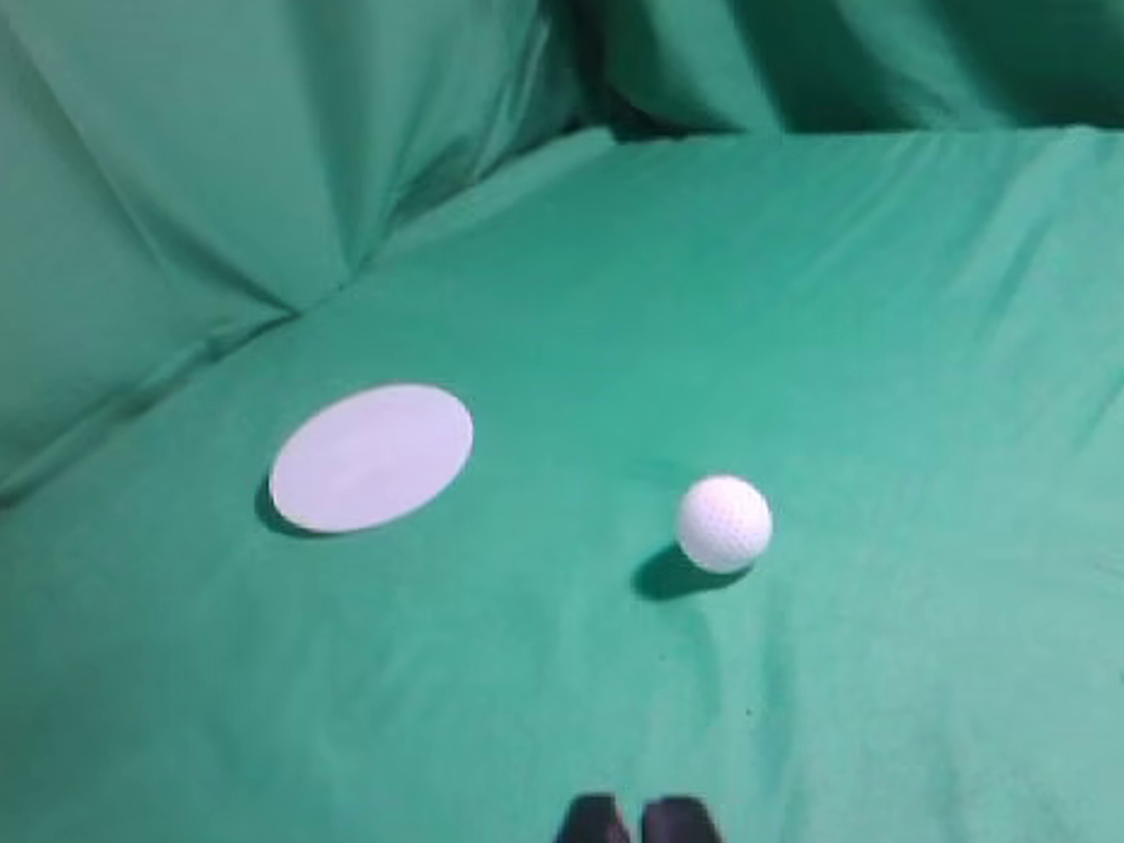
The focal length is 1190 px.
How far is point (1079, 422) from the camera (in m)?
0.521
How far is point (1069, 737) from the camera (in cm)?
39.8
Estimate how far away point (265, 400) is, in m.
0.813
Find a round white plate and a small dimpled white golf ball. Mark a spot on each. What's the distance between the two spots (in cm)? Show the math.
Round white plate: at (374, 456), depth ~ 69.3 cm
Small dimpled white golf ball: at (723, 512), depth ~ 49.7 cm
Difference across the image ~ 19.2 cm
Depth difference = 69.3 - 49.7 = 19.6 cm
Distance = sqrt(difference across the image**2 + depth difference**2) = sqrt(19.2**2 + 19.6**2) = 27.4 cm
